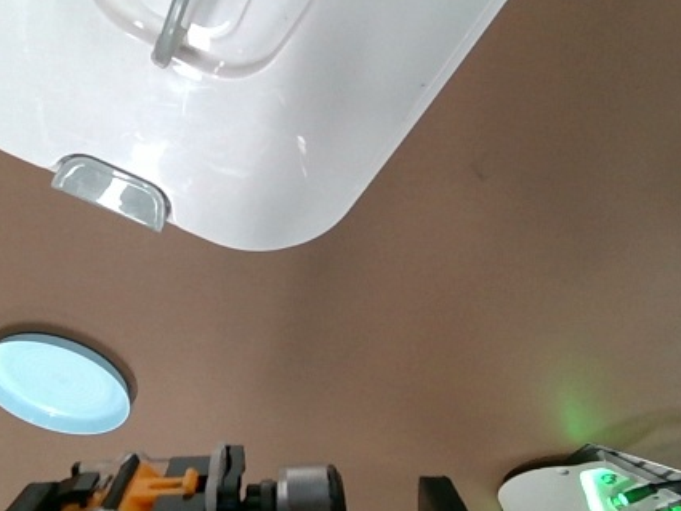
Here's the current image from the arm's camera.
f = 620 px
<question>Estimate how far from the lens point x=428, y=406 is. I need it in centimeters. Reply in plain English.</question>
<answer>Point x=428, y=406 appears at a camera distance of 70.9 cm.</answer>
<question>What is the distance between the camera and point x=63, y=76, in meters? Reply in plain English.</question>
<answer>The depth of point x=63, y=76 is 0.289 m.</answer>
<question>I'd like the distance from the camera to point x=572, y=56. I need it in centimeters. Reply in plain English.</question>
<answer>Point x=572, y=56 appears at a camera distance of 43.3 cm.</answer>
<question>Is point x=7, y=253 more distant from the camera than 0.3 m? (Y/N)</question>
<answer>Y</answer>
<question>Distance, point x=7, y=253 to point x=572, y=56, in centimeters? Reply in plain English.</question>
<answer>distance from point x=7, y=253 to point x=572, y=56 is roughly 52.3 cm</answer>
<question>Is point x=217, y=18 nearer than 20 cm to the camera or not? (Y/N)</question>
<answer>N</answer>
